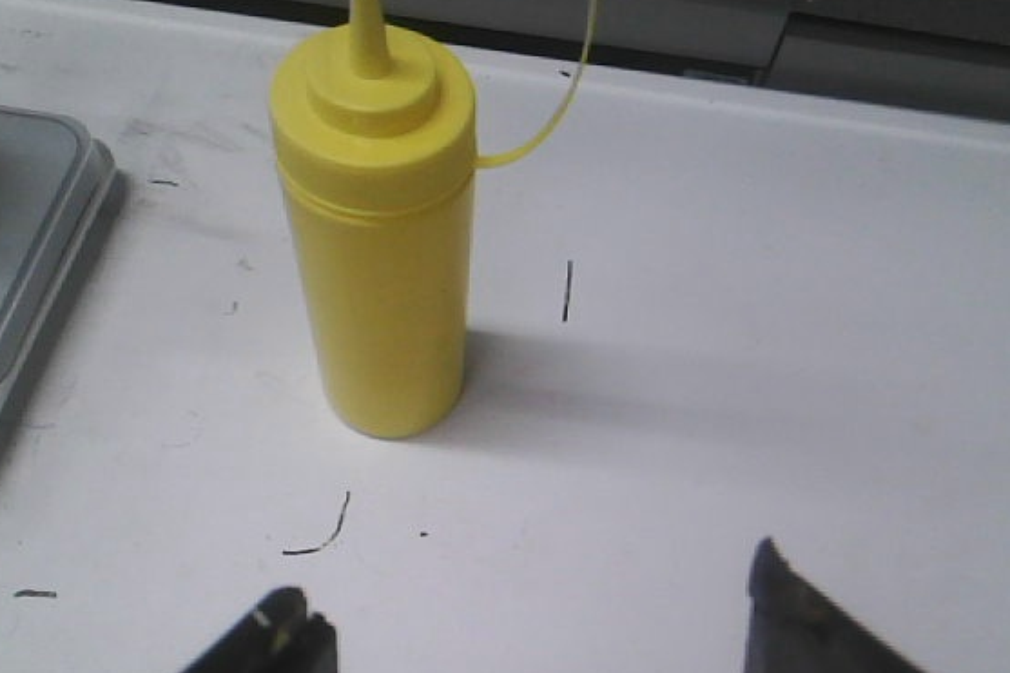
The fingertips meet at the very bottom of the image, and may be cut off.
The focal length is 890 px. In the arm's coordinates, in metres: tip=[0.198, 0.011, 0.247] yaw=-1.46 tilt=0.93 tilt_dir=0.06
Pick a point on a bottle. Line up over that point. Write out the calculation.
Bottle: at (372, 104)
Where the gripper would land: below the picture
Error right in the picture ≈ -0.040 m
Error up in the picture ≈ 0.167 m
Picture right, in the arm's axes = (cos(yaw), sin(yaw)) = (cos(-1.46), sin(-1.46)) = (0.111, -0.994)
Picture up, in the arm's axes = (-sin(yaw), cos(yaw)) = (0.994, 0.111)
Move = error right × picture right + error up × picture up = -0.040 × (0.111, -0.994) + 0.167 × (0.994, 0.111) = (0.162, 0.058) m
New position = tip + move = (0.198, 0.011) + (0.162, 0.058) = (0.360, 0.069) m
Length of the move = √(0.162² + 0.058²) = 0.172 m
Already lined up (within 0.02 m)? 0.172 ≥ 0.02, so no
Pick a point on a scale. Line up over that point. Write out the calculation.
Scale: at (29, 176)
Where the gripper would land: below the picture
Error right in the picture ≈ -0.206 m
Error up in the picture ≈ 0.261 m
Picture right, in the arm's axes = (cos(yaw), sin(yaw)) = (cos(-1.46), sin(-1.46)) = (0.111, -0.994)
Picture up, in the arm's axes = (-sin(yaw), cos(yaw)) = (0.994, 0.111)
Move = error right × picture right + error up × picture up = -0.206 × (0.111, -0.994) + 0.261 × (0.994, 0.111) = (0.237, 0.234) m
New position = tip + move = (0.198, 0.011) + (0.237, 0.234) = (0.435, 0.245) m
Length of the move = √(0.237² + 0.234²) = 0.333 m
Already lined up (within 0.02 m)? 0.333 ≥ 0.02, so no
